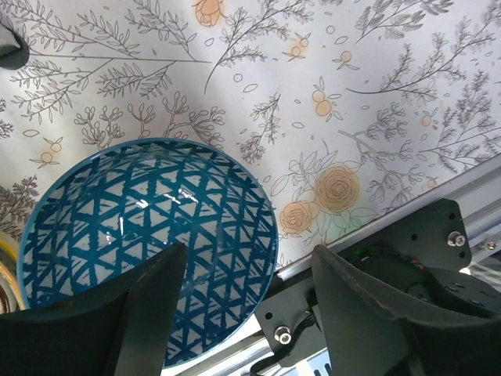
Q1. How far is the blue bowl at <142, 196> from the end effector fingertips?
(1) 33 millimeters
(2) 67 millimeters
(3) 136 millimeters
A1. 2

